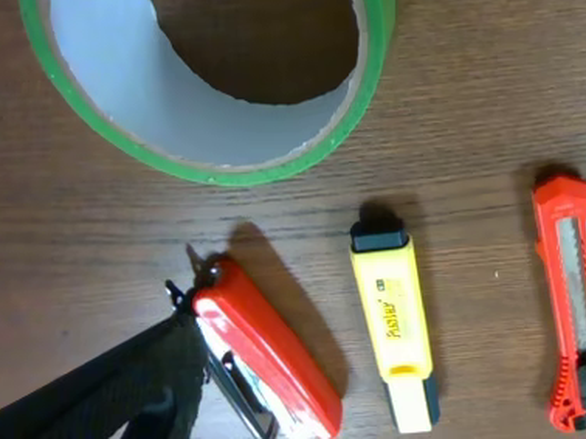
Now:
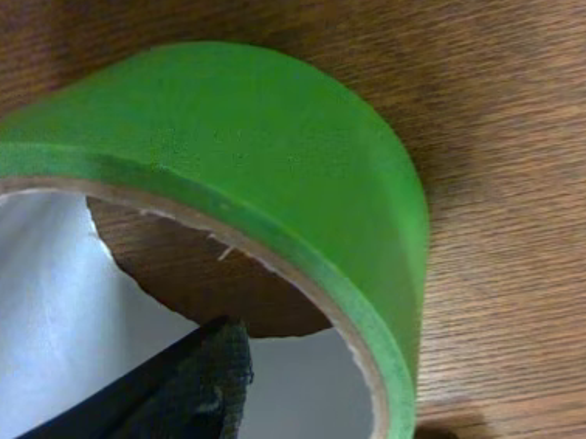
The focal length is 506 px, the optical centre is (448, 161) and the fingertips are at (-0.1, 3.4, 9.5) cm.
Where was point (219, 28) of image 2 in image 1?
out of view
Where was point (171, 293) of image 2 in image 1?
[199, 67]
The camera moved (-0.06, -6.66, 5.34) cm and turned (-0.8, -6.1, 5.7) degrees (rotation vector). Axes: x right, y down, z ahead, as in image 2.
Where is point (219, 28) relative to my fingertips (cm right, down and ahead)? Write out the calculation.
Same point in image 1: out of view, so can't triangulate
Depth ≈ 10.1 cm
Right of the camera = (x - centre x) * depth / focal length = (219 - 448) * 10.1 / 506 = -4.6 cm
Down from the camera = (y - centre y) * depth / focal length = (28 - 161) * 10.1 / 506 = -2.7 cm
Offset = (right, down, depth) - fingertips = (-4.6, -2.7, 10.1) - (-0.1, 3.4, 9.5) = (-4.5, -6.1, 0.6) cm
If I closed now, would that point be between the fingertips? no
